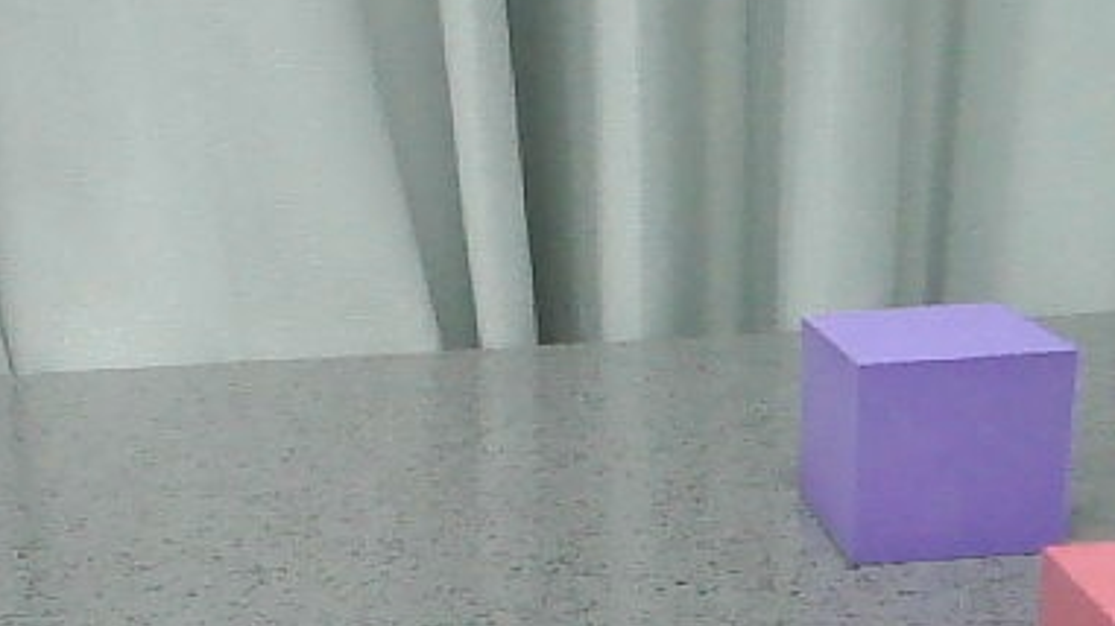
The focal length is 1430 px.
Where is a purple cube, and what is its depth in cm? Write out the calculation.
Pixel: (940, 428)
Edges: (800, 434), (1072, 434)
Apparent span = 1072 - 800 = 272 px
Actual span ≈ 8.0 cm
Depth = focal length × actual span / apparent span = 1430 × 8.0 / 272 = 42.1 cm
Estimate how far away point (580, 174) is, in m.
0.656
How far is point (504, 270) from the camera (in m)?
0.653
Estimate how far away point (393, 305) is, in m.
0.660
